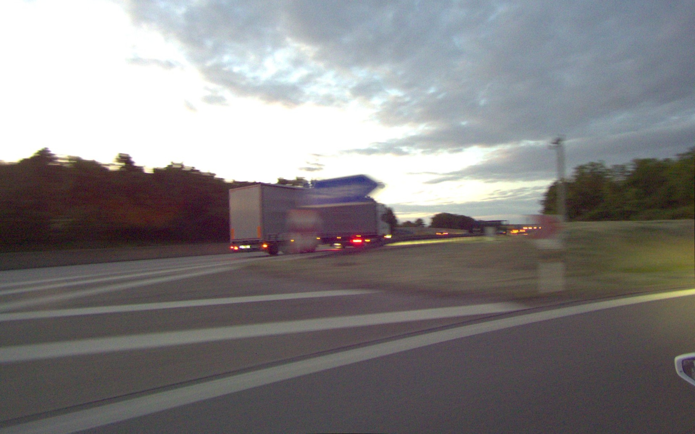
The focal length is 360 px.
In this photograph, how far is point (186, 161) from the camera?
70398 millimetres

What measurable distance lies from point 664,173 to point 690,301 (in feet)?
265

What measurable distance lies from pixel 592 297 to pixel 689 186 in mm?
40978

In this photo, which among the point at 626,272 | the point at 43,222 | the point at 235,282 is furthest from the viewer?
the point at 43,222

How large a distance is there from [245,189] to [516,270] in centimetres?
1305

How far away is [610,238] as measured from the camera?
1382 centimetres

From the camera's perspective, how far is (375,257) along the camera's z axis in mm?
14771

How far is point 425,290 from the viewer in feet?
23.9

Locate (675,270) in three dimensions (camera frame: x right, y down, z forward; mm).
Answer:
(10762, 1629, 11794)

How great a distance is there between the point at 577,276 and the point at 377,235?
21.5 m

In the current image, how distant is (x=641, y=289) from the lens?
7925 millimetres

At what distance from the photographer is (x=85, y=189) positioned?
50783 millimetres

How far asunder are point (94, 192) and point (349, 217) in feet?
135

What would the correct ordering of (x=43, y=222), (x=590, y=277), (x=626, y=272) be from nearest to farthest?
(x=590, y=277)
(x=626, y=272)
(x=43, y=222)

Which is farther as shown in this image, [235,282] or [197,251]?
[197,251]

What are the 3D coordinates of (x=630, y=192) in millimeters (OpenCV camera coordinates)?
(54014, -5083, 68618)

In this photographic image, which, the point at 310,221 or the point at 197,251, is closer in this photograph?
the point at 310,221

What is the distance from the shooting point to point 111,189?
51.0 m

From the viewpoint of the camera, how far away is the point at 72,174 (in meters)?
59.0

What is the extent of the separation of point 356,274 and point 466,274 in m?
3.35

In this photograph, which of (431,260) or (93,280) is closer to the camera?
(93,280)

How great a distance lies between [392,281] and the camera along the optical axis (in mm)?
8438

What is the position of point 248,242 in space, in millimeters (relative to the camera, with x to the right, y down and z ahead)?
(-5187, 1119, 18124)
